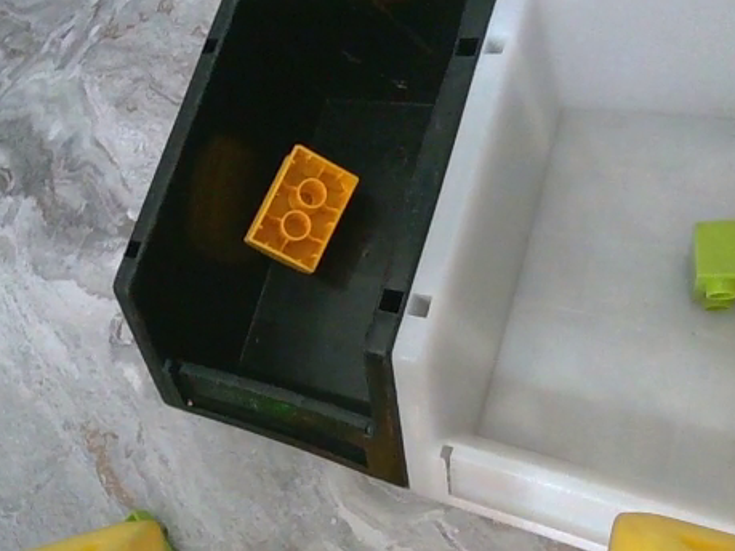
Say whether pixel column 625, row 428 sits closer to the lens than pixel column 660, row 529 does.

no

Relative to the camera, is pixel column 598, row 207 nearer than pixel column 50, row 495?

yes

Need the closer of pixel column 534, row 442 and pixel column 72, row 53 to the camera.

pixel column 534, row 442

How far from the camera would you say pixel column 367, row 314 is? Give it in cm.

27.9

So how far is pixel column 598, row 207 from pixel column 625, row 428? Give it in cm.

8.8

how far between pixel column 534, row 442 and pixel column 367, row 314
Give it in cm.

9.1

